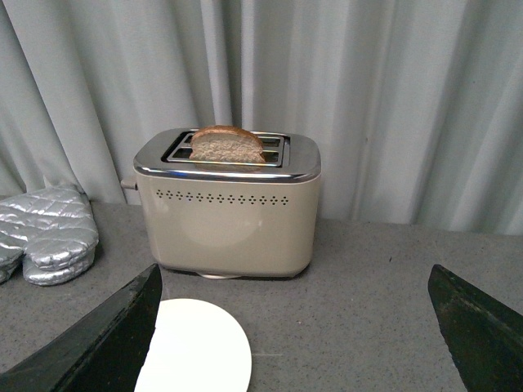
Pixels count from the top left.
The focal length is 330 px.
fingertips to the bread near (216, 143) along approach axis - 12 inches
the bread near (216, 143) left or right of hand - Left
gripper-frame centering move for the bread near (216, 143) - Left 3 inches and down 3 inches
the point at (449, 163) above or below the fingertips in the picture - Above
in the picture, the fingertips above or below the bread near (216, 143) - Below
